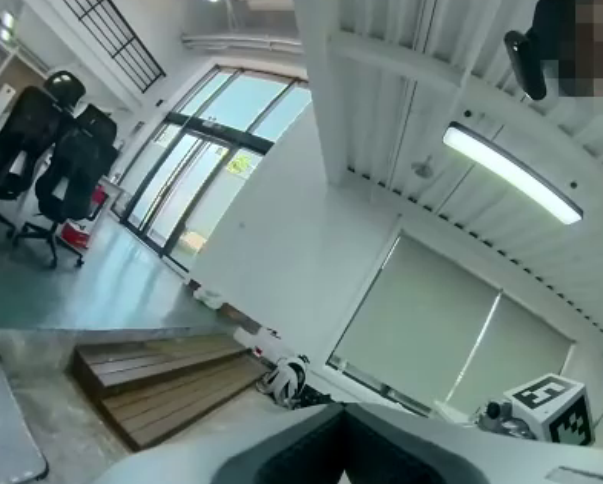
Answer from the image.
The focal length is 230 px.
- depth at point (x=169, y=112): 5.3 m
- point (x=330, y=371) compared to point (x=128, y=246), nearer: point (x=330, y=371)
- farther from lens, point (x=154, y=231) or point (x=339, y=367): point (x=154, y=231)
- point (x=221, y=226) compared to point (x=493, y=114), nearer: point (x=493, y=114)
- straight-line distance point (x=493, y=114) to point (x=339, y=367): 3.0 m
